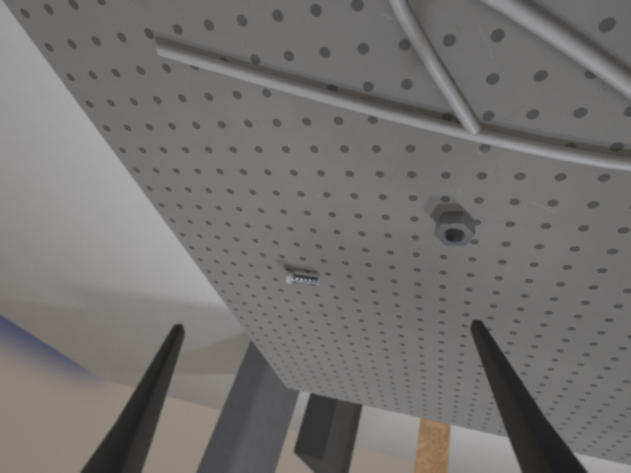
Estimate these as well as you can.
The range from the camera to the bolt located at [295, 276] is 27 centimetres.
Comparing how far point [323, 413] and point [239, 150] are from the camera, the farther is point [323, 413].
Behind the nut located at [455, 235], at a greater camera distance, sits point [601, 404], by 10 centimetres.
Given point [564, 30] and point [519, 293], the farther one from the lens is point [519, 293].
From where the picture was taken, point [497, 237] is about 19 centimetres away.
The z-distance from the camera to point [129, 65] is 18 centimetres.
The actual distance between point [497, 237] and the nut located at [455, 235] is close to 2 centimetres.
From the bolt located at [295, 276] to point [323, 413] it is 135 centimetres.
